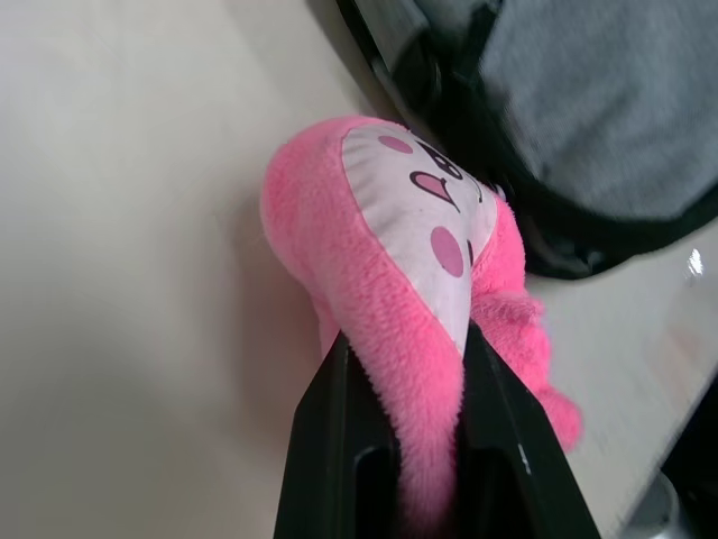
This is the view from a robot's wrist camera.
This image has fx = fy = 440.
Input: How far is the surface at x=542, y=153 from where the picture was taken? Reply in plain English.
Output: The camera sees the surface at x=542, y=153 at a depth of 12.7 centimeters.
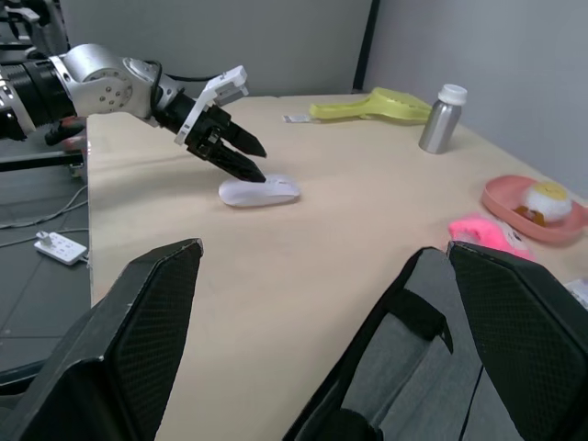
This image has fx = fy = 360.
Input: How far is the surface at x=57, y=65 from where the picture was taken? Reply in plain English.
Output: The camera sees the surface at x=57, y=65 at a depth of 35.0 centimeters.
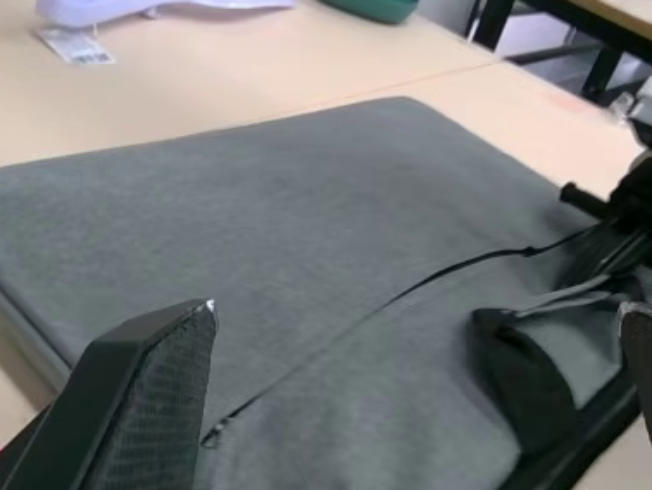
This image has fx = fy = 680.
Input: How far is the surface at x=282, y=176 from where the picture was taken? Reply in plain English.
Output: The camera sees the surface at x=282, y=176 at a depth of 38.8 centimeters.
